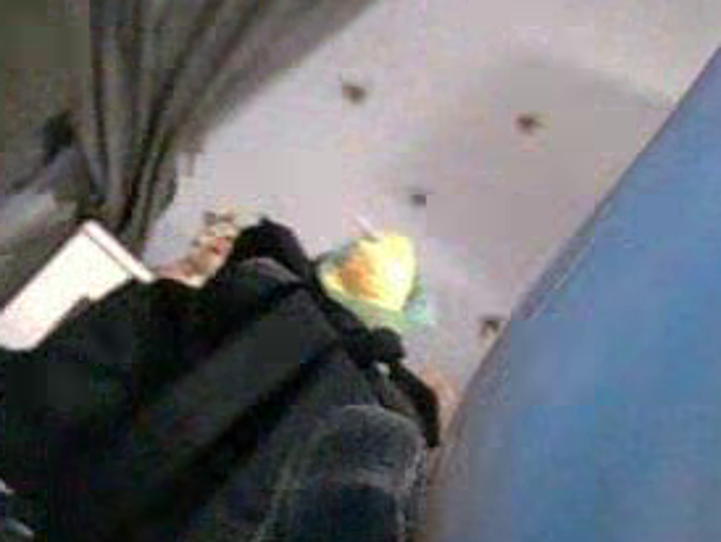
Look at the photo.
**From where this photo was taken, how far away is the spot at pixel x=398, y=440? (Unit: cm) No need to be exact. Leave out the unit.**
8

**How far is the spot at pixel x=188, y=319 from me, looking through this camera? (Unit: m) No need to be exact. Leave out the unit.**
0.79

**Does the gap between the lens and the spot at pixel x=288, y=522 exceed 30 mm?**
Yep.

